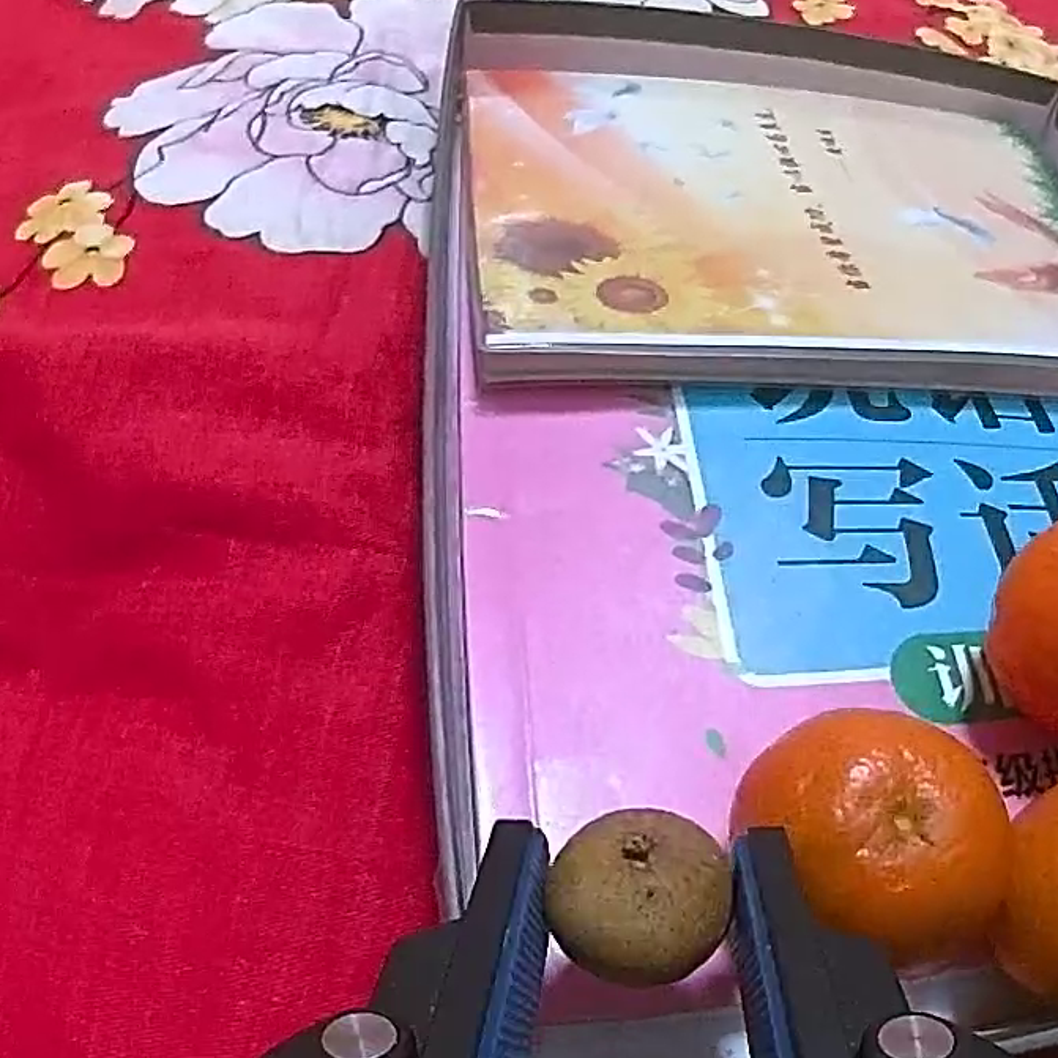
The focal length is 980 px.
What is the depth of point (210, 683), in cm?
16.0
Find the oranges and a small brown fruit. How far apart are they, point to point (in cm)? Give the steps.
Oranges: at (875, 833), depth ≈ 12.5 cm
Small brown fruit: at (639, 891), depth ≈ 10.9 cm
Gap in the image plane ≈ 3.1 cm
Depth gap = 12.5 - 10.9 = 1.6 cm
Distance = sqrt(gap in the image plane^2 + depth gap^2) = sqrt(3.1^2 + 1.6^2) = 3.5 cm
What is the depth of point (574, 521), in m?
0.188
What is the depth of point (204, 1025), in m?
0.127
